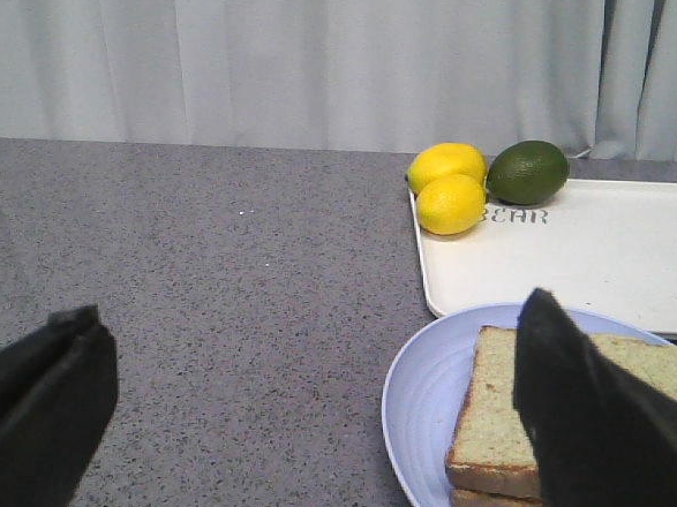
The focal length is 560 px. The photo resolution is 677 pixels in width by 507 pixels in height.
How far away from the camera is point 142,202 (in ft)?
2.015

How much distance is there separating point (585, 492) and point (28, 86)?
0.804 m

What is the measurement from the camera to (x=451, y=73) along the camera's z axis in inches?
27.31

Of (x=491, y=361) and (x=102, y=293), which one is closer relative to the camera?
(x=491, y=361)

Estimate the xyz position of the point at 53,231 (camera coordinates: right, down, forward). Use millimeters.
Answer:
(-281, -22, 559)

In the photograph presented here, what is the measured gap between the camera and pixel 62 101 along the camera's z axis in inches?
28.52

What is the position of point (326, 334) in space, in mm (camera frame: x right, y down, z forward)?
(-9, 62, 437)

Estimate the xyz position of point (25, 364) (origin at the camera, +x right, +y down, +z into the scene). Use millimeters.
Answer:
(-41, 15, 75)

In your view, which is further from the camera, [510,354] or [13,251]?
[13,251]

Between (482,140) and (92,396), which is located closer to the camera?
(92,396)

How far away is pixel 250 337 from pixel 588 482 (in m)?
0.366

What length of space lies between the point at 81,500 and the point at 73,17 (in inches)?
22.44

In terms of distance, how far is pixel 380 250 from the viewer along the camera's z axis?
540 mm

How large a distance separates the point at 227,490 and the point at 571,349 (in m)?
0.282

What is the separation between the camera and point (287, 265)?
1.695 ft

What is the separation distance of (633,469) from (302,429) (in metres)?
0.304

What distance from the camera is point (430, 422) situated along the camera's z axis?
363 millimetres

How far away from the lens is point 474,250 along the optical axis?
0.539 m

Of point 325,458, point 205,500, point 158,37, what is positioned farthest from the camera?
point 158,37

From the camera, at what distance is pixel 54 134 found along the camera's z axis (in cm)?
75.0

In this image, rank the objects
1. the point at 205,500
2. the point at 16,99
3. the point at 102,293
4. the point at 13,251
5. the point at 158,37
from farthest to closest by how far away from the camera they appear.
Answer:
the point at 16,99, the point at 158,37, the point at 13,251, the point at 102,293, the point at 205,500

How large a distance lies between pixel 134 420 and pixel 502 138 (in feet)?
1.878

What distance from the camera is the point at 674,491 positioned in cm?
6.7
